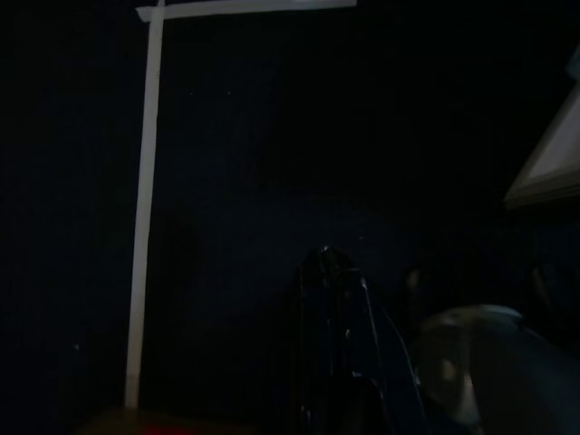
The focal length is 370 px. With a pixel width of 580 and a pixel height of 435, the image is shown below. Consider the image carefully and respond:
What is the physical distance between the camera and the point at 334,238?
64.2cm

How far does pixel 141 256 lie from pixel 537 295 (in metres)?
0.680

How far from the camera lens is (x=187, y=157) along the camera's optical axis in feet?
2.235

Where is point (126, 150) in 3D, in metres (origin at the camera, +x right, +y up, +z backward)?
(-0.319, 0.125, -0.703)

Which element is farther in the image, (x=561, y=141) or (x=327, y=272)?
(x=561, y=141)

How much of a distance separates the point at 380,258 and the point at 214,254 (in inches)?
11.51

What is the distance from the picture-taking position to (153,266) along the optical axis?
2.246 feet

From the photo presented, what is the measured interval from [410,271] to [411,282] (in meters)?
0.018

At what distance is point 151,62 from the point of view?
701mm

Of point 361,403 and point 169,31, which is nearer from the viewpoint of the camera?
point 361,403

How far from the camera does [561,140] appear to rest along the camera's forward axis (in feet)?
1.846

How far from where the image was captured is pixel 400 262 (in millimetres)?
622

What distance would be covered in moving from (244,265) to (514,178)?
18.66 inches

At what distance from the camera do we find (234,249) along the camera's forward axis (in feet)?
2.180

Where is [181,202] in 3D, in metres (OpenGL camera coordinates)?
(-0.206, 0.026, -0.680)

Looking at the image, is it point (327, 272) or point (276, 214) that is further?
point (276, 214)

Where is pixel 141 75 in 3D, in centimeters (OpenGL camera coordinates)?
(-29.0, 26.9, -70.4)

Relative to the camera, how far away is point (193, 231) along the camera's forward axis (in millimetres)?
676

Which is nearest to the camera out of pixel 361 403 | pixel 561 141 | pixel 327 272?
pixel 361 403

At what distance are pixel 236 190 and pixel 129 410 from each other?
466 millimetres

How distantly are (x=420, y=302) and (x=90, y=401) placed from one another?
650mm

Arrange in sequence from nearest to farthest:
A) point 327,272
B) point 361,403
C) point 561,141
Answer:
1. point 361,403
2. point 327,272
3. point 561,141

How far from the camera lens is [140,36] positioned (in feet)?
2.324
